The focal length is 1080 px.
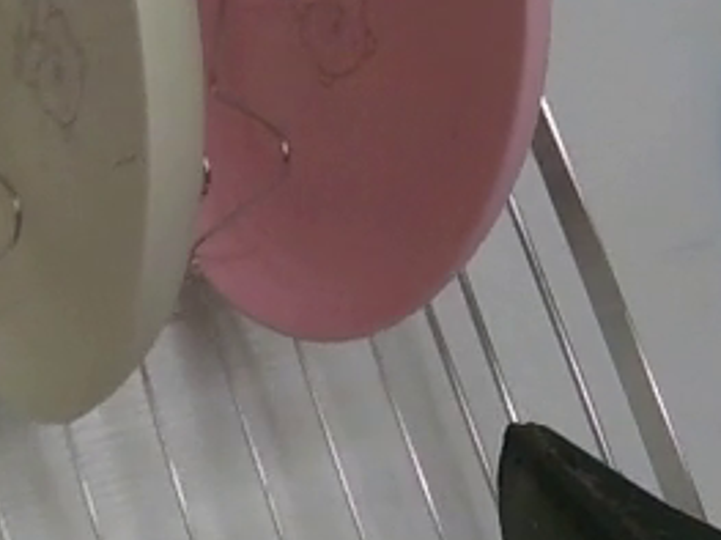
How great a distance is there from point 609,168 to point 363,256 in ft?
0.740

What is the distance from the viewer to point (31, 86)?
0.935ft

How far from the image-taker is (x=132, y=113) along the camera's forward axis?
0.712 ft

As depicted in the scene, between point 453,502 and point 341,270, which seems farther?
point 453,502

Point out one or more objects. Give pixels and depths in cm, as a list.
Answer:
- cream plate (15,39): 28.7 cm

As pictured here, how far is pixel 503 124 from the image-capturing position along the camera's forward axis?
267mm

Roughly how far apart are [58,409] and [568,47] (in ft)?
1.097

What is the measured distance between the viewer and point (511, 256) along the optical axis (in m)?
0.475

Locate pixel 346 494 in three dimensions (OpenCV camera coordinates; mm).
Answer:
(-6, 86, 409)

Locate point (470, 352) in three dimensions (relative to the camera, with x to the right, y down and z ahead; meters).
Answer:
(0.045, 0.034, 0.452)

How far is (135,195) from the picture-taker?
0.224 metres

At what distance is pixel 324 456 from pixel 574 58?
0.765 feet

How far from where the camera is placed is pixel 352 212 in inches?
12.80

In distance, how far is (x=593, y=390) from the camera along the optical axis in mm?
471

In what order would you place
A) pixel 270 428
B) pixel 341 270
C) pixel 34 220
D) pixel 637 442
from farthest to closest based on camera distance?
1. pixel 637 442
2. pixel 270 428
3. pixel 341 270
4. pixel 34 220

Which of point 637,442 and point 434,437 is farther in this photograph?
point 637,442

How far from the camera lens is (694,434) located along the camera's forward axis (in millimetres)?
487

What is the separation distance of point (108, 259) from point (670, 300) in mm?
323
